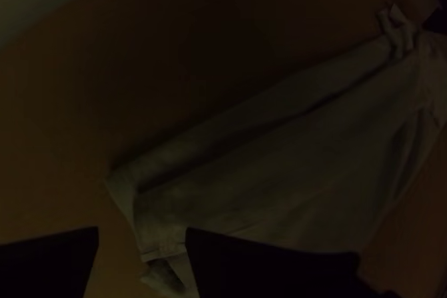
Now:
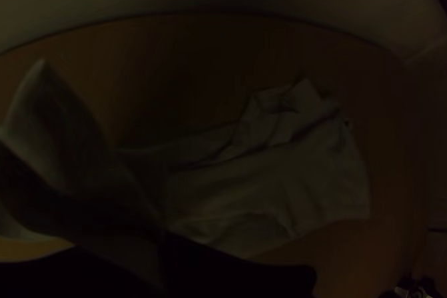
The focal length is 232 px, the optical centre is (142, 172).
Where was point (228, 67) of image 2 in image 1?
[217, 9]
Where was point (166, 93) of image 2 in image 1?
[144, 70]
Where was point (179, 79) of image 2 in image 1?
[157, 46]
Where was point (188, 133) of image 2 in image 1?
[200, 118]
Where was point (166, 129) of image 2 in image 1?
[163, 122]
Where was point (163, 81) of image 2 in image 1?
[134, 56]
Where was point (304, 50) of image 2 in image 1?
out of view
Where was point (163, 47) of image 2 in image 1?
[120, 16]
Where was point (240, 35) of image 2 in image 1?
out of view
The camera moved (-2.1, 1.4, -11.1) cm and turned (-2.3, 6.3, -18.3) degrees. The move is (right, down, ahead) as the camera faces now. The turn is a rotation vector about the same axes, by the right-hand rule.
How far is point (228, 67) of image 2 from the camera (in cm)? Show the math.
In image 1: (217, 9)
Lens distortion: too large to triangulate
Estimated depth ~ 28.8 cm
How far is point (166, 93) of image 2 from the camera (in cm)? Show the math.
In image 1: (144, 70)
Lens distortion: too large to triangulate
Estimated depth ~ 28.7 cm
